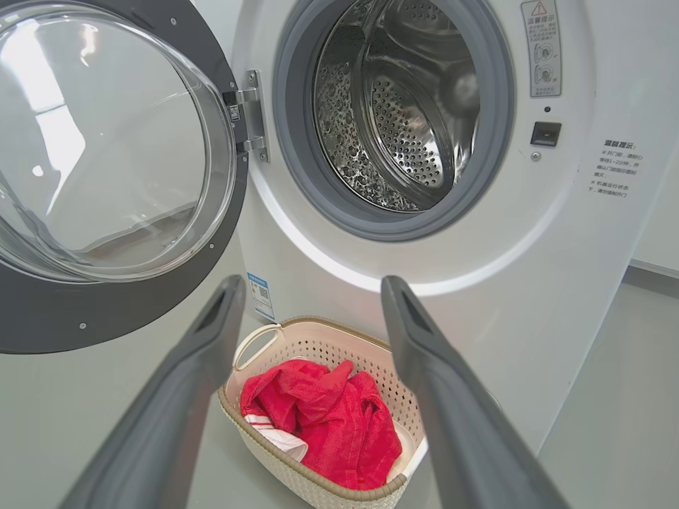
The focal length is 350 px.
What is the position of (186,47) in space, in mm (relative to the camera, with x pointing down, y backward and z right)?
(-254, -421, -187)

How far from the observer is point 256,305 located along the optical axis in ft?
2.498

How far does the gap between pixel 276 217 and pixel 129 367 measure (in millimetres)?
473

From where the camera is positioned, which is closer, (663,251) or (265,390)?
(265,390)

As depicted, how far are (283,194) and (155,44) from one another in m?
0.264

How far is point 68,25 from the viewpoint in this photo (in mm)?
307

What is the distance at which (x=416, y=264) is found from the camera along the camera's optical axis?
0.499 meters

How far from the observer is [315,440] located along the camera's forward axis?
477 mm

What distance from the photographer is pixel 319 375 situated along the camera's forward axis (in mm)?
547

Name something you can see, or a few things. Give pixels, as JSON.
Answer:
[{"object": "drum", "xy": [406, 120]}]

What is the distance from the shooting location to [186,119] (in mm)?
426

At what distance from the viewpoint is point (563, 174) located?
36.0 cm

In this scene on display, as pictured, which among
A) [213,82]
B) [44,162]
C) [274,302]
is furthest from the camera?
[274,302]

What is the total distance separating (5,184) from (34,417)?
541 mm

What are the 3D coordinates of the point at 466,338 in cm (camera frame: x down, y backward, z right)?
(11.3, -47.9, 16.9)

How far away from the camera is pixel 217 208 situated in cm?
48.4

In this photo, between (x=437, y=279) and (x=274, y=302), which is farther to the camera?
(x=274, y=302)

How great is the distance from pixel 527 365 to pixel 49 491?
719 millimetres
